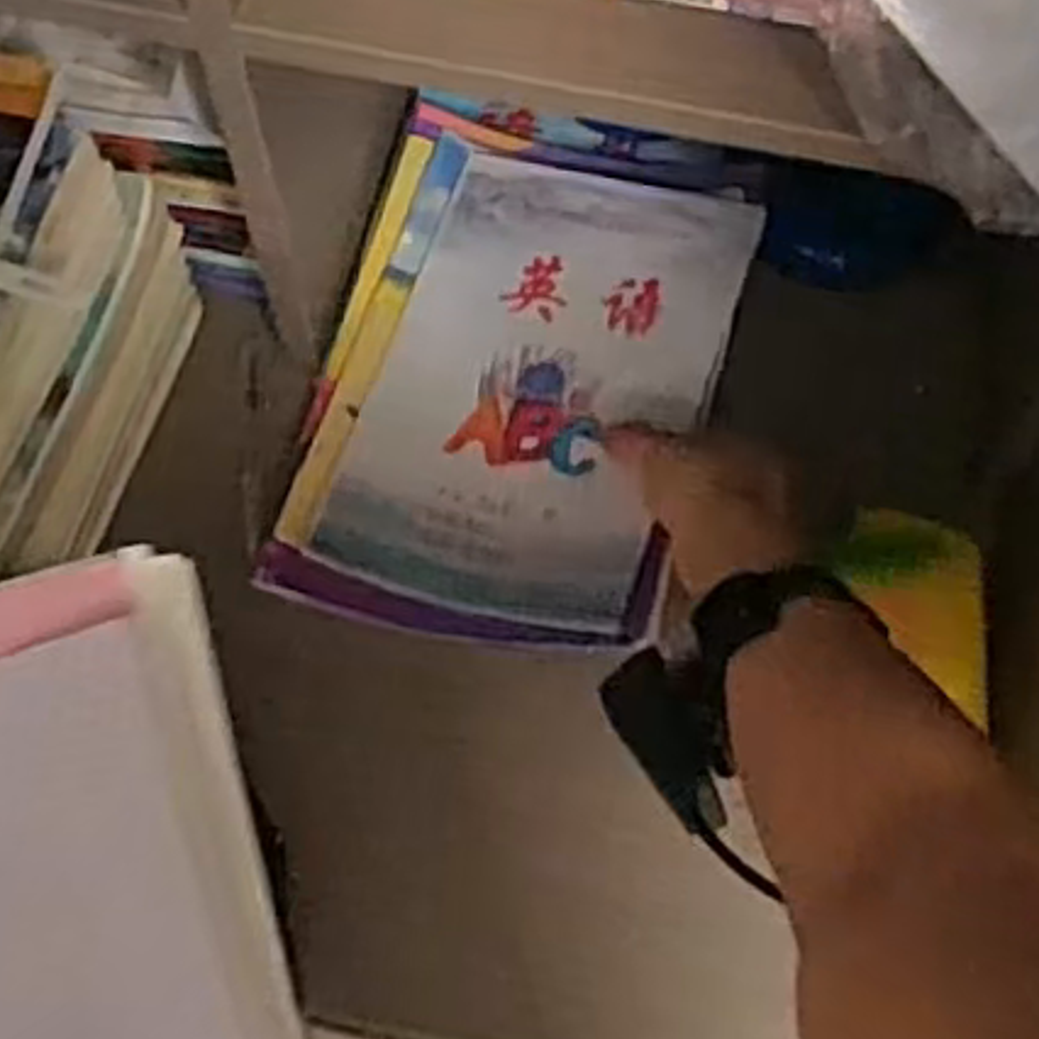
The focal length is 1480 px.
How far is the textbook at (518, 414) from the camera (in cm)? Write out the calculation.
Edge pixels: (591, 170), (454, 628)
Actual size: about 25.5 cm
Apparent size = sqrt((591 - 454)^2 + (628 - 170)^2) = 478 px
Distance = focal length * actual size / apparent size = 1480 * 25.5 / 478 = 79.0 cm
